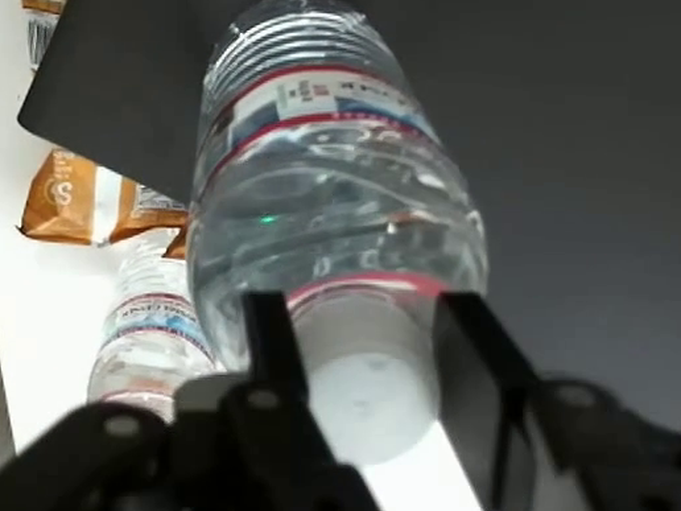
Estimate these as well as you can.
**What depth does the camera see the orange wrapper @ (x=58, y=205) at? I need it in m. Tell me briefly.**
Depth: 0.533 m.

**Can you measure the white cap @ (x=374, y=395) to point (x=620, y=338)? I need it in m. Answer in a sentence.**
I'd say 0.255 m.

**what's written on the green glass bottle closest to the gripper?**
the bottle closest to the gripper isn't green, it's clear, and the writing on its label is too blurry to read.

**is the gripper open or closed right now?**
partly open, fingers apart

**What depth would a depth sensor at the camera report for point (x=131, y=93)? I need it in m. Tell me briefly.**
Close to 0.339 m.

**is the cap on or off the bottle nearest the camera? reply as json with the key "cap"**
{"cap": "on"}

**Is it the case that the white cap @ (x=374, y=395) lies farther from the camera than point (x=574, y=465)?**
yes

